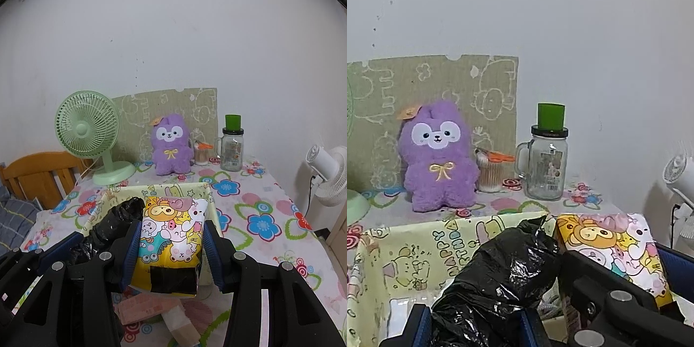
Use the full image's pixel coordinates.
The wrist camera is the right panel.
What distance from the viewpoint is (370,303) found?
8.08 inches

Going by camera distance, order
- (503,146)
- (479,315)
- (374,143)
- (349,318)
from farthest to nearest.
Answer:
(503,146), (374,143), (349,318), (479,315)

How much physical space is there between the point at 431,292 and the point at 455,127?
35.2 centimetres

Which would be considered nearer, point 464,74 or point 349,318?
point 349,318

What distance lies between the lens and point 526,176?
609mm

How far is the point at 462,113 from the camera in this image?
639 millimetres

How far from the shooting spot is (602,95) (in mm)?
740

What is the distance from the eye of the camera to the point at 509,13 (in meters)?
0.603

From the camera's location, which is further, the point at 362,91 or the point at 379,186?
the point at 379,186

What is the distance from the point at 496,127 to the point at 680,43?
631 mm

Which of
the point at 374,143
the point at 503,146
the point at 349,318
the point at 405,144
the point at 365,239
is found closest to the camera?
the point at 349,318

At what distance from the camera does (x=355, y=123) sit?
0.560 meters

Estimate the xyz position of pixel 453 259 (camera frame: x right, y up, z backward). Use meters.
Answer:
(-0.068, -0.087, -0.294)

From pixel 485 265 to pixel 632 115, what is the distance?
2.514ft

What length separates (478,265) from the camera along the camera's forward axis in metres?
0.127

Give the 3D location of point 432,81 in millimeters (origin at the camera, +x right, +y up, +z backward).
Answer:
(-174, 197, -595)

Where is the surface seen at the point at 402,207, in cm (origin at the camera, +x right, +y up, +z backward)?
(-22.1, -6.0, -54.0)

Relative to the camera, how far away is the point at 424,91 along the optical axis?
0.596 metres

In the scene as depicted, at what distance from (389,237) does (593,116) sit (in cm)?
61.0

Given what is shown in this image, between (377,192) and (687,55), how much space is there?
3.123 ft

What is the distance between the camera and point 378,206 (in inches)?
21.19

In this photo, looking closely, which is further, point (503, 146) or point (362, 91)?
point (503, 146)

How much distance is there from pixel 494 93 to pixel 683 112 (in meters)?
0.606
